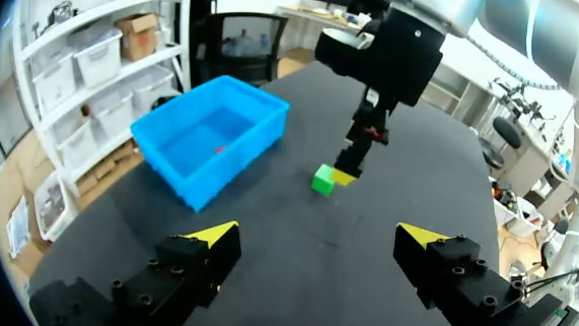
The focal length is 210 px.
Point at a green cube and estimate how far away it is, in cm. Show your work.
Pixel: (322, 183)
Endpoints: (319, 192), (331, 168)
Size in the image = sqrt((331 - 319)^2 + (192 - 168)^2) = 27 px
Physical size ≈ 4.2 cm
Depth = focal length * physical size / size in the image = 210 * 4.2 / 27 = 32.7 cm
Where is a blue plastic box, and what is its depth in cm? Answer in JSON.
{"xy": [203, 136], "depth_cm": 35.2}
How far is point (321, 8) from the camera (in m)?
2.78
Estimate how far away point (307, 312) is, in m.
0.19
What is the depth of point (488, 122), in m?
2.12
